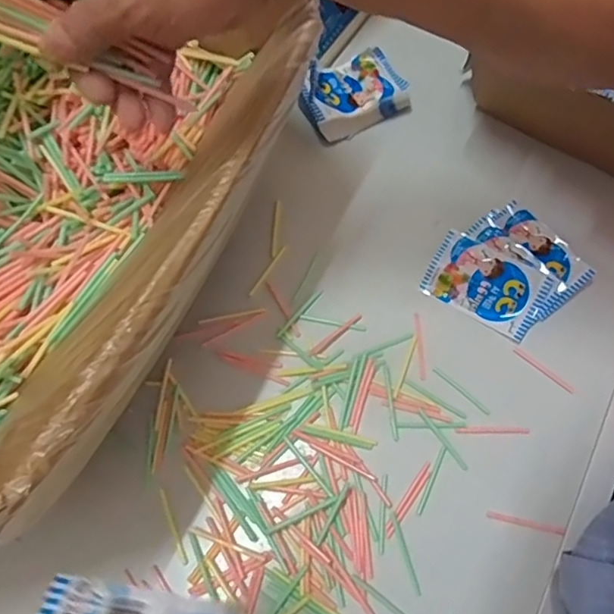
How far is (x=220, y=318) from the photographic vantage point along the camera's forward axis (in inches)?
20.42

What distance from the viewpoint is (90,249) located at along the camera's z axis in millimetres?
432

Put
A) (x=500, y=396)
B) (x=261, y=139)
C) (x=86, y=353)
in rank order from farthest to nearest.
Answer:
(x=500, y=396) → (x=261, y=139) → (x=86, y=353)

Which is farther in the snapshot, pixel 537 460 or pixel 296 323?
pixel 296 323

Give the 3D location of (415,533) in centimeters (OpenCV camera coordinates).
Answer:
(8.6, 17.8, 43.2)

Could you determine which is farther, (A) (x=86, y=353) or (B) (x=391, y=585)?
(B) (x=391, y=585)

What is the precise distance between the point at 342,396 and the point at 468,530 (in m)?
0.15

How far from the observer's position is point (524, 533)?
1.385ft

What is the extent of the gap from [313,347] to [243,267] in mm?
105

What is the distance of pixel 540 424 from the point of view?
0.45 m

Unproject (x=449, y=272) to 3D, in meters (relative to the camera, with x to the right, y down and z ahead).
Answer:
(0.131, -0.031, 0.504)

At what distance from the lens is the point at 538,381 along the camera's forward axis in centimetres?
46.6

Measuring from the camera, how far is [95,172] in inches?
17.35

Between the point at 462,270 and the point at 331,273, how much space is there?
122 millimetres

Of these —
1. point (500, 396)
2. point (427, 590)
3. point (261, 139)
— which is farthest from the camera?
point (500, 396)

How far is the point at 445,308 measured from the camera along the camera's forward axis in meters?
0.50

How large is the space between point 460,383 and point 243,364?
0.19 metres

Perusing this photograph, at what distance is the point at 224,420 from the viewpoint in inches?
18.90

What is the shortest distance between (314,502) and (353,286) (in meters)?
0.20

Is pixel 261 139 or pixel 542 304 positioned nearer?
pixel 261 139

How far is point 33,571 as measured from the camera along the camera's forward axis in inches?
18.72

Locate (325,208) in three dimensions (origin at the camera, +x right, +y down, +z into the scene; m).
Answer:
(0.021, -0.098, 0.569)

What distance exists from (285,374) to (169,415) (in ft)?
0.33
